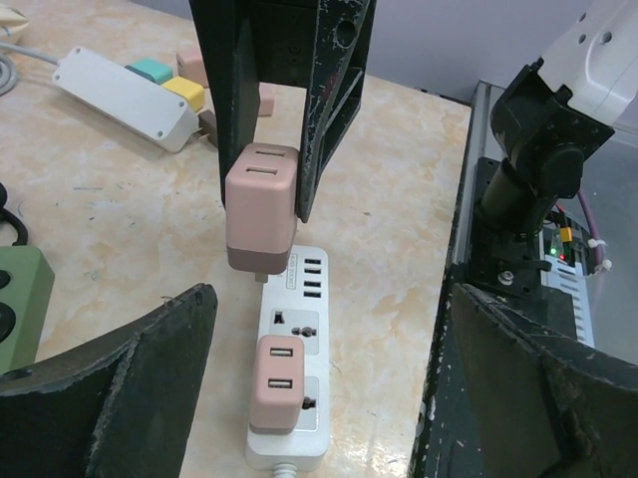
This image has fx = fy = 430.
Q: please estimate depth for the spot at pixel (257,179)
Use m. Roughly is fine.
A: Somewhere near 0.17 m.
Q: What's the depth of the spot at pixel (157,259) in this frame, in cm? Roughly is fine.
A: Its depth is about 36 cm.
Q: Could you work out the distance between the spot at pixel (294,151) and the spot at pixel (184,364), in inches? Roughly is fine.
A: Straight line: 4 in.
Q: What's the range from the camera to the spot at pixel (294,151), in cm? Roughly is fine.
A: I'd say 19 cm.
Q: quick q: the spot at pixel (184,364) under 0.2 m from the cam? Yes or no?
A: yes
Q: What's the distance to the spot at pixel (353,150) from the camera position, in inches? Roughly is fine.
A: The camera is 19 in from the spot at pixel (353,150).
